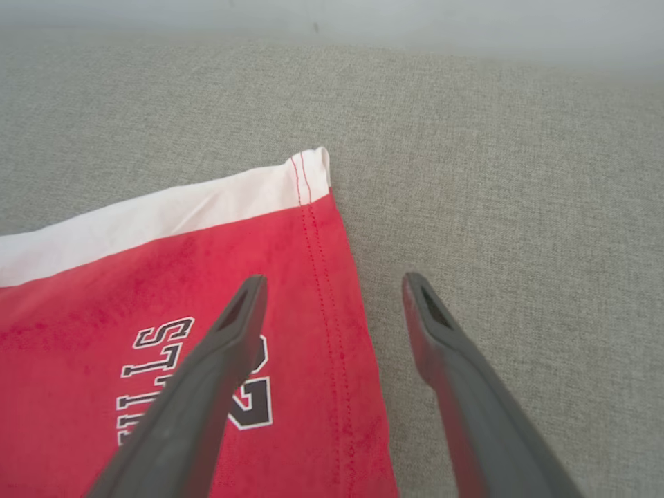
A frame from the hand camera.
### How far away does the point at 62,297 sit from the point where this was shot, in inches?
Approx. 6.5 in.

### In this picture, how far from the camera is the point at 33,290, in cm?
Approx. 16.9 cm.

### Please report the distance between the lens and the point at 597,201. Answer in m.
Approx. 0.170 m.

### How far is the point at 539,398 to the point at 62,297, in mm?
Approx. 224 mm.

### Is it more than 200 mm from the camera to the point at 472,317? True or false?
False.

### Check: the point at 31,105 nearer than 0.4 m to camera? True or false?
True.

